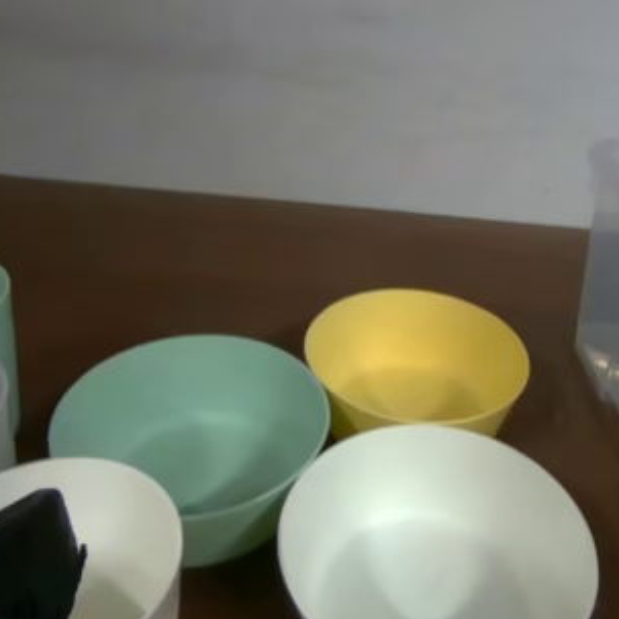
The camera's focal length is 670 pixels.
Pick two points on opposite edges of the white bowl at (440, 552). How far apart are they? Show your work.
Real size ≈ 11.6 cm
Edge pixels: (278, 539), (593, 539)
Size in the image = 593 - 278 = 315 px
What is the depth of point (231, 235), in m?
0.55
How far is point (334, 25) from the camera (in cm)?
54.7
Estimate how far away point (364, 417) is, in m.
0.31
